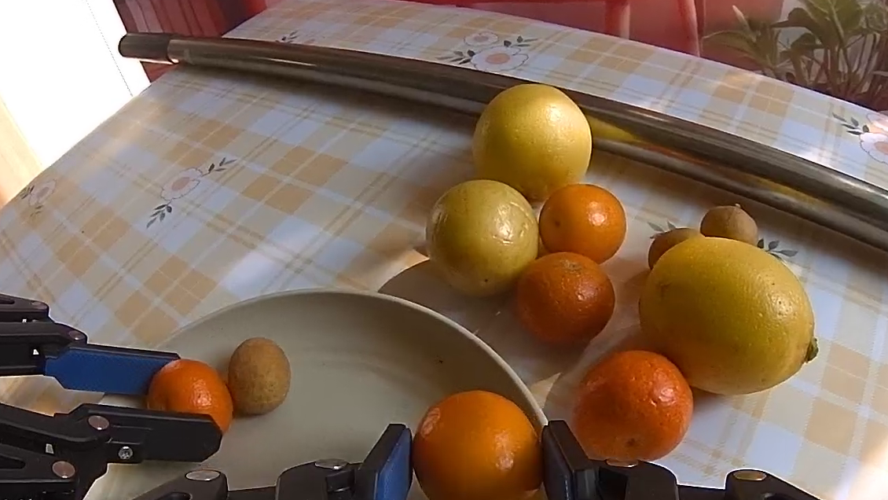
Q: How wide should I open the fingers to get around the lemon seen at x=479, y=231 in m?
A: 0.044 meters.
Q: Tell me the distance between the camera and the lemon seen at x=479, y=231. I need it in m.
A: 0.223 meters.
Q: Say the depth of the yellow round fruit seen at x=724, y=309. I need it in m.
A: 0.176 meters.
